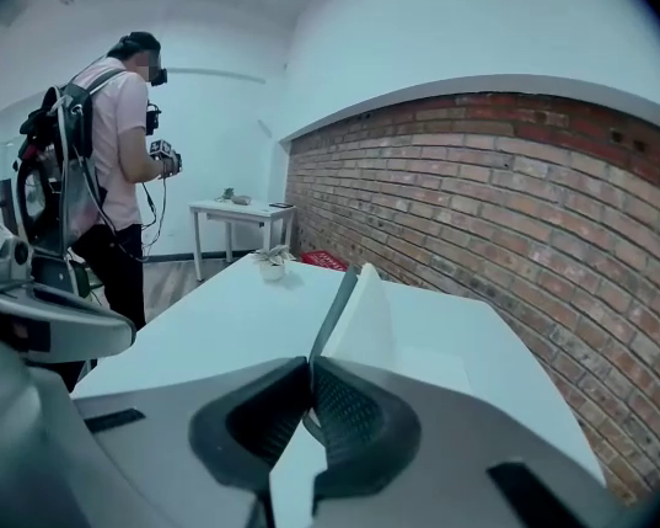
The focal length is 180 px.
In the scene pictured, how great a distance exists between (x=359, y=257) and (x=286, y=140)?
1.58m

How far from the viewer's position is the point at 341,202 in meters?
1.19

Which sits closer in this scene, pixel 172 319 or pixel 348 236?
pixel 172 319

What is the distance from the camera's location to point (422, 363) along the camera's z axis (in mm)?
264

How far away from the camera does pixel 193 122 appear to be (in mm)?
1348

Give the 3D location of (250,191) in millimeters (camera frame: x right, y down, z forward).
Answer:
(-912, -848, 1934)

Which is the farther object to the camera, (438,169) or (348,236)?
(348,236)

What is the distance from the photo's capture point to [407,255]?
795 millimetres

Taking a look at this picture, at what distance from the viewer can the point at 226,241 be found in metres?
1.95

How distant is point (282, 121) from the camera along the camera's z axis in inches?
65.27

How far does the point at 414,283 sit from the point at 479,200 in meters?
0.41

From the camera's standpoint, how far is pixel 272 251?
0.40 meters

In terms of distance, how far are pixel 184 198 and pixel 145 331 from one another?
2099 mm

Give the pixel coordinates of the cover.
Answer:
(338, 315)

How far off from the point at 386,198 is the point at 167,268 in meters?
2.26

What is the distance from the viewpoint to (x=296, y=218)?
1810 millimetres

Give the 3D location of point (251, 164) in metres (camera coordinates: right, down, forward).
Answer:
(-0.868, -1.134, 1.821)

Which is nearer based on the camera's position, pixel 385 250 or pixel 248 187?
pixel 385 250
